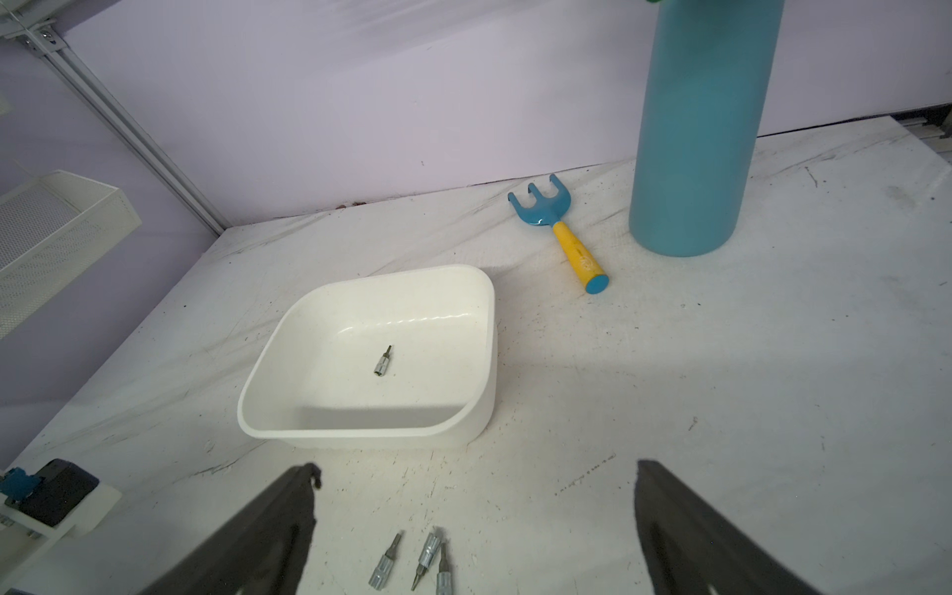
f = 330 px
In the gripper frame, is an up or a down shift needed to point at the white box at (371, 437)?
down

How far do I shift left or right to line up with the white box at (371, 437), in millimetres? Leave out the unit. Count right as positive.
-76

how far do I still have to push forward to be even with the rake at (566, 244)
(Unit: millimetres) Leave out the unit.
298

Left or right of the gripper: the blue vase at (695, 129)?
right

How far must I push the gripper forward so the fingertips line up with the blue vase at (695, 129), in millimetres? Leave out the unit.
226

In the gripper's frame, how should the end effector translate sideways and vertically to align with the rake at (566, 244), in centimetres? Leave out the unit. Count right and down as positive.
(10.6, 3.7)

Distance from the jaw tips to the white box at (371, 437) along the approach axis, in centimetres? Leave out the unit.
11.4

